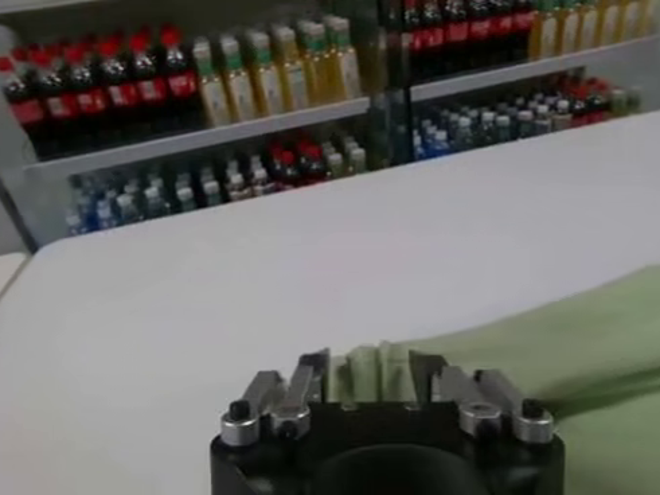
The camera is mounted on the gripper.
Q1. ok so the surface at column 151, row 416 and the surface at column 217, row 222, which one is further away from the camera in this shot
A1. the surface at column 217, row 222

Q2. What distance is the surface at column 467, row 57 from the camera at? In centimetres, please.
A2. 125.7 cm

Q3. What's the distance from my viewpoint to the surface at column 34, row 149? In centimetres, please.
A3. 109.9 cm

